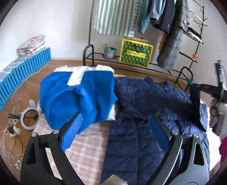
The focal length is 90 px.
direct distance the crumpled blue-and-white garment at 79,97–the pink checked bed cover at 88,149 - 18 centimetres
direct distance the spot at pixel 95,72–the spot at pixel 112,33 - 70 centimetres
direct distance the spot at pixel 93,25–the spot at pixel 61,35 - 82 centimetres
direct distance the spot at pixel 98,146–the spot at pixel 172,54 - 97 centimetres
